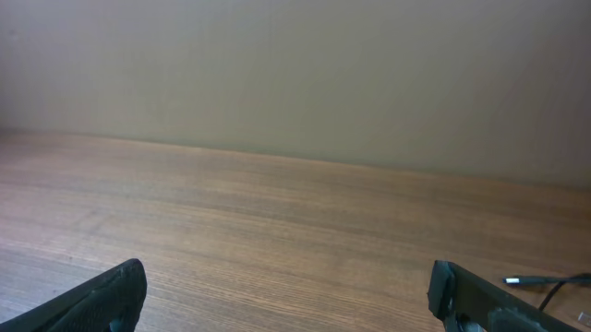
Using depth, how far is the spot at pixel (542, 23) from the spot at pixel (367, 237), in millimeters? 444mm
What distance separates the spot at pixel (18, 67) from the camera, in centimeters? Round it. 74cm
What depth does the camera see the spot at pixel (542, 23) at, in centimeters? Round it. 47cm
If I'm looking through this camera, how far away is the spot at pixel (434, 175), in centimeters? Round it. 59cm
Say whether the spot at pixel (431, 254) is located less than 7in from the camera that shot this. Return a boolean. false
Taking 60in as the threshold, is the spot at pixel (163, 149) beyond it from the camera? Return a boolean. false
